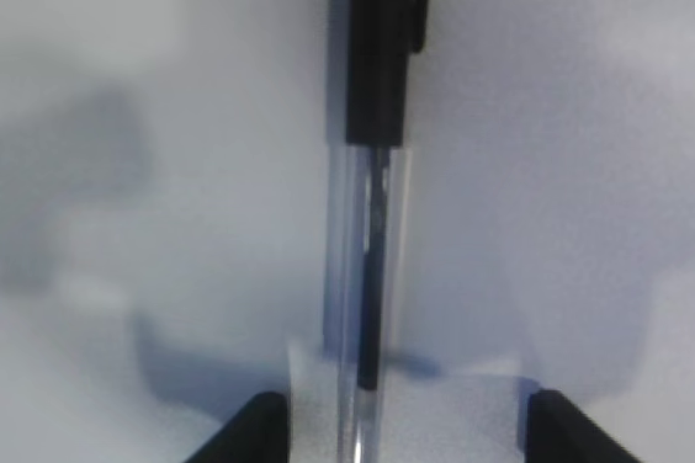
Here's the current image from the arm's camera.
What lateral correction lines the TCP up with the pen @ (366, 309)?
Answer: 0.8 cm to the left.
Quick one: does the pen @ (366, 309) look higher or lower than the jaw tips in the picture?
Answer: Higher.
